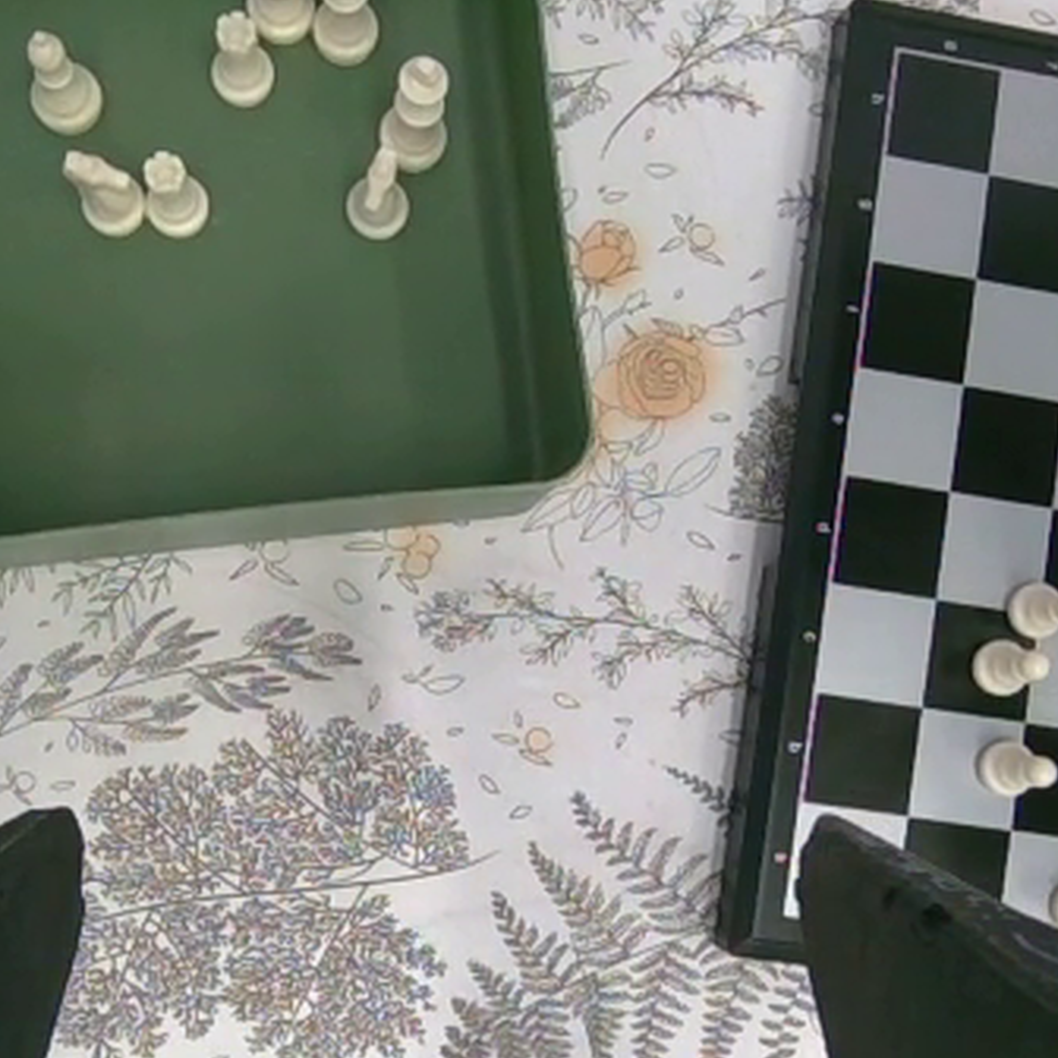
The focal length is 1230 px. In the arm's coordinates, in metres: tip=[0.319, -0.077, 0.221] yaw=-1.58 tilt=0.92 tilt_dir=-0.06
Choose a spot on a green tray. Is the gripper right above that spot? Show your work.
Green tray: pixel (55, 392)
Spot straight below the gripper: (382, 779)
Gap right in the picture ≈ -0.097 m
Gap up in the picture ≈ 0.109 m
Picture right, in the arm's axes = (cos(yaw), sin(yaw)) = (cos(-1.58), sin(-1.58)) = (-0.009, -1.000)
Picture up, in the arm's axes = (-sin(yaw), cos(yaw)) = (1.000, -0.009)
Move = gap right × picture right + gap up × picture up = -0.097 × (-0.009, -1.000) + 0.109 × (1.000, -0.009) = (0.110, 0.096) m
New position = tip + move = (0.319, -0.077) + (0.110, 0.096) = (0.429, 0.019) m
Length of the move = √(0.110² + 0.096²) = 0.146 m
Lined up (within 0.02 m)? 0.146 ≥ 0.02, so no
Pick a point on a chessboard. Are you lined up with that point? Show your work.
Chessboard: pixel (1028, 385)
Spot straight below the gripper: (382, 779)
Gap right in the picture ≈ 0.186 m
Gap up in the picture ≈ 0.118 m
Picture right, in the arm's axes = (cos(yaw), sin(yaw)) = (cos(-1.58), sin(-1.58)) = (-0.009, -1.000)
Picture up, in the arm's axes = (-sin(yaw), cos(yaw)) = (1.000, -0.009)
Move = gap right × picture right + gap up × picture up = 0.186 × (-0.009, -1.000) + 0.118 × (1.000, -0.009) = (0.116, -0.187) m
New position = tip + move = (0.319, -0.077) + (0.116, -0.187) = (0.435, -0.264) m
Length of the move = √(0.116² + (-0.187)²) = 0.220 m
Lined up (within 0.02 m)? 0.220 ≥ 0.02, so no
